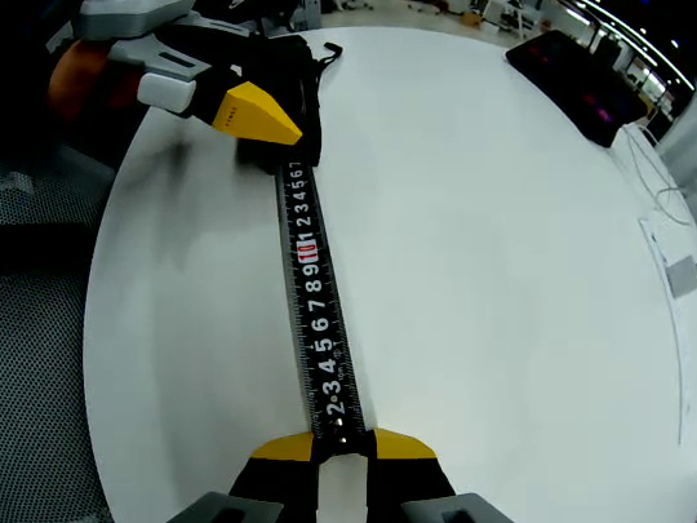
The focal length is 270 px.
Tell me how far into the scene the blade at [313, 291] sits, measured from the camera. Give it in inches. 4.9 inches
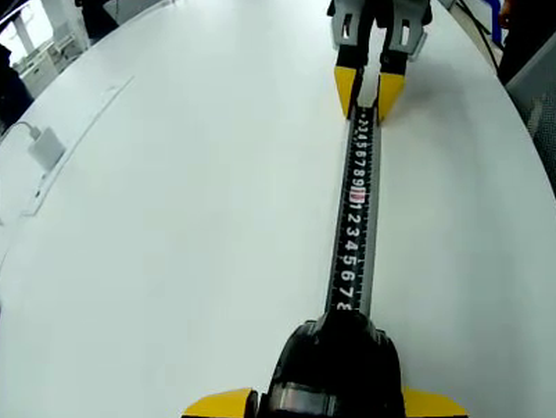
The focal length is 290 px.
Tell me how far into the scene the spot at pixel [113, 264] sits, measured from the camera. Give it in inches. 8.7 inches
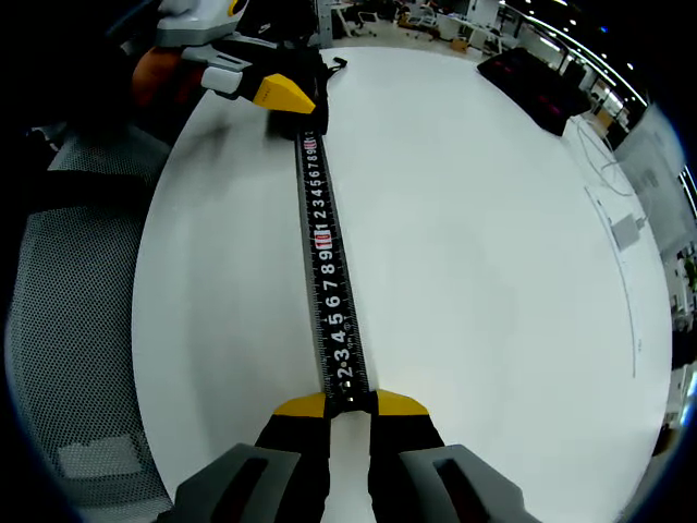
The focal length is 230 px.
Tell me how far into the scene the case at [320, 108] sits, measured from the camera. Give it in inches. 6.4 inches
